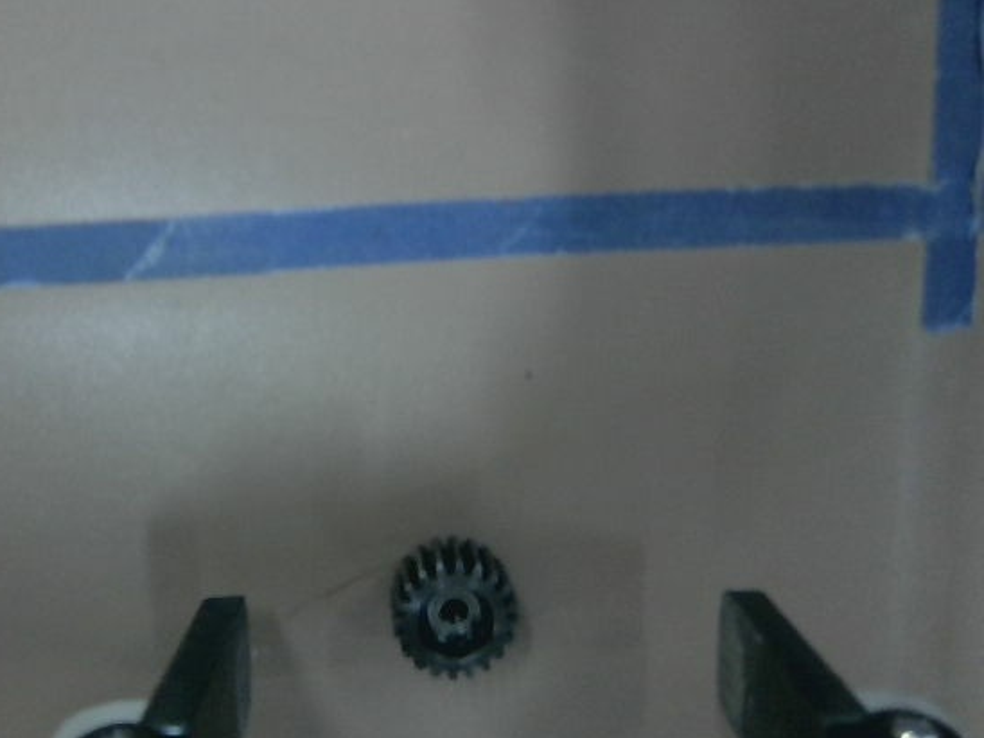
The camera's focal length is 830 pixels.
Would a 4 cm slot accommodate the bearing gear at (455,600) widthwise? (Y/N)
Y
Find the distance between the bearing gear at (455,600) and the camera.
14.8 cm
